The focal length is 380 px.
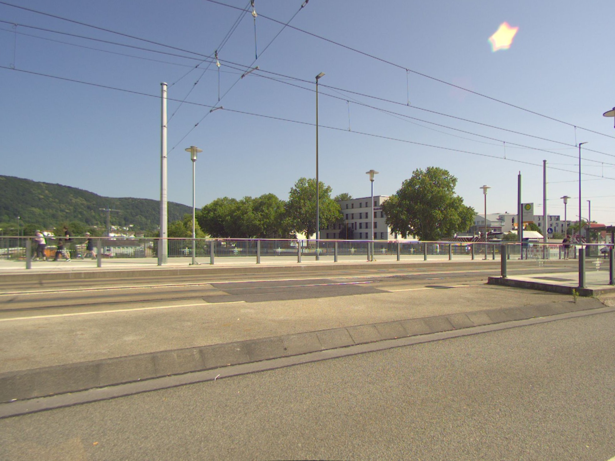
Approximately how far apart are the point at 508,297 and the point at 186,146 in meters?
12.3

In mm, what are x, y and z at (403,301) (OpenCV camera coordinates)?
(1872, 1326, 7352)

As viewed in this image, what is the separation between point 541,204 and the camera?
128 feet

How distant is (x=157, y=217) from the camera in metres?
21.0

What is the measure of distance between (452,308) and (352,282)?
3617 millimetres

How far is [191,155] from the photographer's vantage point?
49.0ft

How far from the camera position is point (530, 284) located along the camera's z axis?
9.94 metres

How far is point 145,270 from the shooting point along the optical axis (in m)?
11.9

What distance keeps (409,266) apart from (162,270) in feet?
31.9

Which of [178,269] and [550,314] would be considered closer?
[550,314]

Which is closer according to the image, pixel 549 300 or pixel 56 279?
pixel 549 300

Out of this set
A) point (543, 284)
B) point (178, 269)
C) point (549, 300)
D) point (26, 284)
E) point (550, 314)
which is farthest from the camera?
point (178, 269)

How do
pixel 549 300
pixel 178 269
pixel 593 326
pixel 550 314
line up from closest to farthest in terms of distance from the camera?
pixel 593 326, pixel 550 314, pixel 549 300, pixel 178 269

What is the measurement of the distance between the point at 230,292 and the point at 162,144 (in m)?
15.6

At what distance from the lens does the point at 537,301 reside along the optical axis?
299 inches

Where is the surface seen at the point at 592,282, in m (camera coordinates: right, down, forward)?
(7.12, 1.26, 9.39)

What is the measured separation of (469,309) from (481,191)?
1938 cm

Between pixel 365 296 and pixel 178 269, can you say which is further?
pixel 178 269

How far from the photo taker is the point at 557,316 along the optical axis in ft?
22.9

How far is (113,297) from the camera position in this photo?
7246 mm

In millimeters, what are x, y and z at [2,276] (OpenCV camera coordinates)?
(-8113, 1165, 10121)

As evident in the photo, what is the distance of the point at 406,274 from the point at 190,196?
341 inches

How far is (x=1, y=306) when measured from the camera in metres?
6.26
